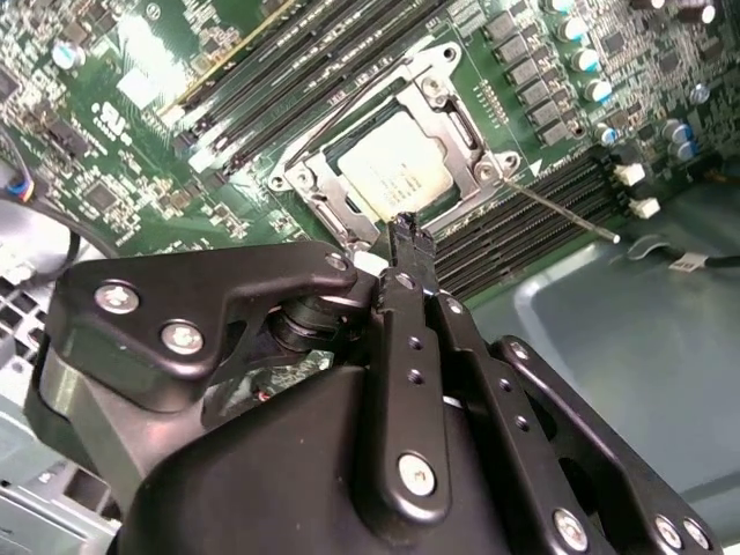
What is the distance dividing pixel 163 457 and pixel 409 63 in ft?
0.58

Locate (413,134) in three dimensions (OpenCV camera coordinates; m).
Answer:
(0.019, -0.061, 0.198)

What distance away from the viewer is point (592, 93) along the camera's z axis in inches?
7.54

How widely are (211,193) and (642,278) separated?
205mm

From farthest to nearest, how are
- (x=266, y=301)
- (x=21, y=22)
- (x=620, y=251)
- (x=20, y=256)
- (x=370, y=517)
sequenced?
(x=20, y=256), (x=620, y=251), (x=21, y=22), (x=266, y=301), (x=370, y=517)

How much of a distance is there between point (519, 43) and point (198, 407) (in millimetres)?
180

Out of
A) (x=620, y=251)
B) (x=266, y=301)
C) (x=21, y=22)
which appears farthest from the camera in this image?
(x=620, y=251)

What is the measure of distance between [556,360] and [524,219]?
70 mm

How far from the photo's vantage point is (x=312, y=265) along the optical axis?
0.353 feet

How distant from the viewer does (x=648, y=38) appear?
0.19 meters

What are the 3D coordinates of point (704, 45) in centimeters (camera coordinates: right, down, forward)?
(14.0, -9.6, 18.9)

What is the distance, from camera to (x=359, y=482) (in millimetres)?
64

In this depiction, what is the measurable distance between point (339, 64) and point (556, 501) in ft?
0.58

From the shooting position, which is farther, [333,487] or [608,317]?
[608,317]

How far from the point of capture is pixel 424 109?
0.19 meters

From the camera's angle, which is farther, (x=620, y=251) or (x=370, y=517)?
(x=620, y=251)

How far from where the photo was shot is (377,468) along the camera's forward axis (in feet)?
0.20

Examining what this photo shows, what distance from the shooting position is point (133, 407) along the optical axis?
0.218 feet

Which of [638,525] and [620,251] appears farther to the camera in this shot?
[620,251]

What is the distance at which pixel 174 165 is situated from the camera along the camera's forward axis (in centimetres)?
21.2

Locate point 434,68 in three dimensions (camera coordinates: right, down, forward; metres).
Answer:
(0.027, -0.086, 0.190)

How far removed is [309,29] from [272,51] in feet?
0.06

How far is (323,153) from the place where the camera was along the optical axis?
204 millimetres
